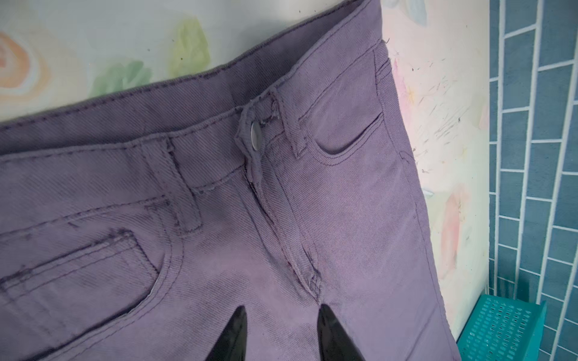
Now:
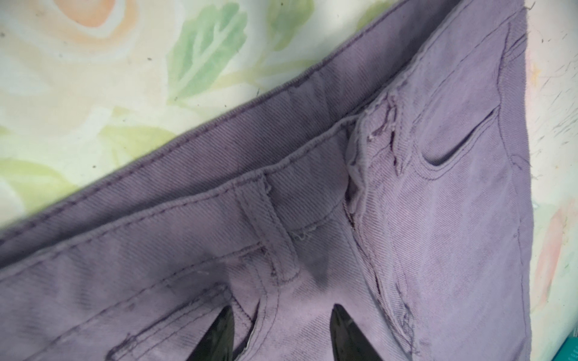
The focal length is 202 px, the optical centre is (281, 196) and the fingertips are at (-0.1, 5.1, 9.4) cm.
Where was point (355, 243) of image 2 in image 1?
[260, 208]
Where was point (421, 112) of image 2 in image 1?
[308, 109]
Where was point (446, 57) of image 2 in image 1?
[323, 70]
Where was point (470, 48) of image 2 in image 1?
[344, 66]
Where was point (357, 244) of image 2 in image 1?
[262, 209]
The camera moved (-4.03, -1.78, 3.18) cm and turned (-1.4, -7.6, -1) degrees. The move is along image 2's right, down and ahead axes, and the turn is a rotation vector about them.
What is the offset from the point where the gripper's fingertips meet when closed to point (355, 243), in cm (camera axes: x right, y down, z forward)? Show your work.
Match in image 1: (260, 208)
Lens distortion: small
With the camera's turn undone = (260, 208) rotated by (1.4, 7.6, 1) degrees = (287, 203)
Parallax in x = 287 − 355 = -68 px
Pixels from centre = 287 − 281 = 6 px
Depth = (focal length × move right − pixels from centre × move ahead) ÷ parallax = (202 × (-4.03) − 6 × 3.18) ÷ (-68) = (-814.06 − 19.08) ÷ (-68) = -833.14 ÷ (-68) = 12.3 cm
Right of the camera = (x − centre x) × depth ÷ focal length = (355 − 281) × 12.3 ÷ 202 = 4.5 cm
Down from the camera = (y − centre y) × depth ÷ focal length = (243 − 196) × 12.3 ÷ 202 = 2.9 cm
From the fingertips = (right, down, depth) − fingertips = (4.5, 2.9, 12.3) − (-0.1, 5.1, 9.4) = (4.6, -2.2, 2.9) cm
If I closed now, would that point be between the fingertips? no
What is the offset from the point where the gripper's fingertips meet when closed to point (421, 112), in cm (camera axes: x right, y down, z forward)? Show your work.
Match in image 1: (308, 109)
Lens distortion: small
With the camera's turn undone = (308, 109) rotated by (1.4, 7.6, 1) degrees = (338, 101)
Parallax in x = 338 − 421 = -83 px
Pixels from centre = 338 − 281 = 57 px
Depth = (focal length × move right − pixels from centre × move ahead) ÷ parallax = (202 × (-4.03) − 57 × 3.18) ÷ (-83) = (-814.06 − 181.26) ÷ (-83) = -995.32 ÷ (-83) = 12.0 cm
Right of the camera ≈ 8.3 cm
Down from the camera ≈ -4.7 cm
From the fingertips = (right, down, depth) − fingertips = (8.3, -4.7, 12.0) − (-0.1, 5.1, 9.4) = (8.4, -9.8, 2.6) cm
If I closed now, would that point be between the fingertips? no
